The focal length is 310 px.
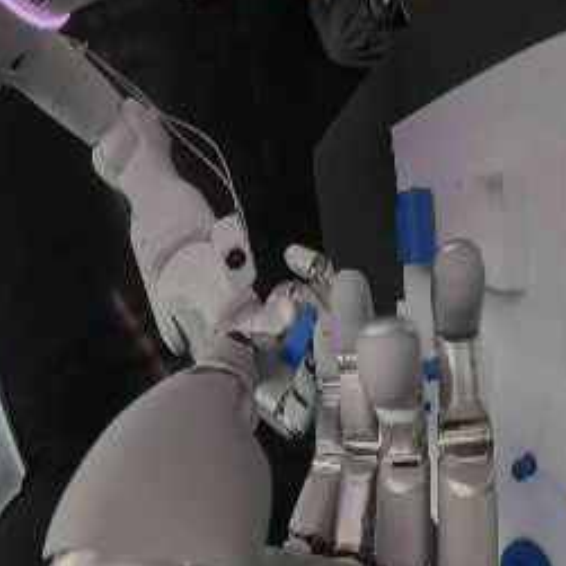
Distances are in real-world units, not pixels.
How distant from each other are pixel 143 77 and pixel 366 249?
1.269 m

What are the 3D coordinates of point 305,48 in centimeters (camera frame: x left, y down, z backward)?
(-10.7, -89.0, -131.6)

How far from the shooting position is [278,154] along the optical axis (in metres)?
1.374

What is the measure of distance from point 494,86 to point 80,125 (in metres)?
0.512

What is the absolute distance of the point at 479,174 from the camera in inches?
8.29

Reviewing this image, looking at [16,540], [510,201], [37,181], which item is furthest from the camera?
[37,181]

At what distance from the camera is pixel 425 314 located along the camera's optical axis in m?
0.313

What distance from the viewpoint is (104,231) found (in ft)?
4.219

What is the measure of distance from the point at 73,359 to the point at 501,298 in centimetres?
174.7

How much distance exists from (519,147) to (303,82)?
1355mm

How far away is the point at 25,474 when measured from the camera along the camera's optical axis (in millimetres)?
1252

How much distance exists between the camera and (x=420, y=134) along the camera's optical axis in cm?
28.2

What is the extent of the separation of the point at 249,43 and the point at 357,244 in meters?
1.157

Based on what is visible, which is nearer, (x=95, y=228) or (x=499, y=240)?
(x=499, y=240)

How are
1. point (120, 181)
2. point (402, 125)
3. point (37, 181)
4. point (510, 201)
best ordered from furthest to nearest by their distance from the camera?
1. point (37, 181)
2. point (120, 181)
3. point (402, 125)
4. point (510, 201)

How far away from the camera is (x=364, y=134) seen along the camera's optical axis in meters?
0.422

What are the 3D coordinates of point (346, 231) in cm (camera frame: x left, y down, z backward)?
(-11.7, -8.1, -56.9)

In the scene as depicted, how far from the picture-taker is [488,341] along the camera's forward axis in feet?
0.721

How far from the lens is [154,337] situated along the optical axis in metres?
1.397

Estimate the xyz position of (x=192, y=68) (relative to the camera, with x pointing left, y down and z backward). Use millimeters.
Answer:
(391, -796, -1261)

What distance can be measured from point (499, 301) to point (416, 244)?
95 millimetres

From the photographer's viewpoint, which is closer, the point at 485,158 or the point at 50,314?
the point at 485,158

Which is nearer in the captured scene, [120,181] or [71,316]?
[120,181]
